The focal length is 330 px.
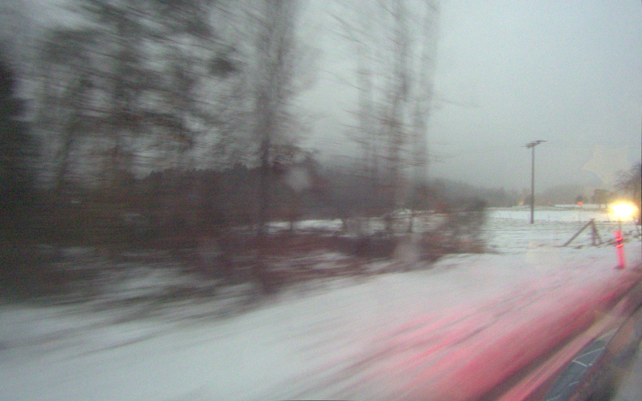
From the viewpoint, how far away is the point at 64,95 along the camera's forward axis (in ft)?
18.9

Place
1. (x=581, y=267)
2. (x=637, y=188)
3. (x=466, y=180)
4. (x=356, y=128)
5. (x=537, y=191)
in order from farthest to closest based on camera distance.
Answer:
(x=537, y=191), (x=637, y=188), (x=356, y=128), (x=466, y=180), (x=581, y=267)

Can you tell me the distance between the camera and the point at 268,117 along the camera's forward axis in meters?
4.93

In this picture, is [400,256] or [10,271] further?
[400,256]

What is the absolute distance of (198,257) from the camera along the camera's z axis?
33.4 ft

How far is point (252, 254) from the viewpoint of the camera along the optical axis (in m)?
10.3

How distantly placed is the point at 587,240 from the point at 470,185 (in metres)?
11.4

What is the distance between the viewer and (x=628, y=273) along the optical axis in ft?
25.9

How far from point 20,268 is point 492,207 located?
16315mm

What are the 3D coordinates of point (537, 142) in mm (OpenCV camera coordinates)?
(33562, -7852, 50405)

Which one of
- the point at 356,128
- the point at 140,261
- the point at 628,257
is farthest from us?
the point at 356,128

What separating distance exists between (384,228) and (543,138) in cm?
5069

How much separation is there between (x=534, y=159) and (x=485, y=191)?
4516 cm

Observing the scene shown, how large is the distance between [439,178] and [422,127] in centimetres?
188

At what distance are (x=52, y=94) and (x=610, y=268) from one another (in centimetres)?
1293

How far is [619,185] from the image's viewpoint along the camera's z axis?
1679 inches

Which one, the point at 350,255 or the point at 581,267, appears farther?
the point at 350,255

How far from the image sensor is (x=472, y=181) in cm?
1401

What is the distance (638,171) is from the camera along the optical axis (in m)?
40.7

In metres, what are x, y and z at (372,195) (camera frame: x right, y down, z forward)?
(1.96, -0.04, 11.57)

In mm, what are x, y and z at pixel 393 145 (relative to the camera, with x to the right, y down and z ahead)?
(2855, -1841, 12352)

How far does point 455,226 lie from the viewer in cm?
1474
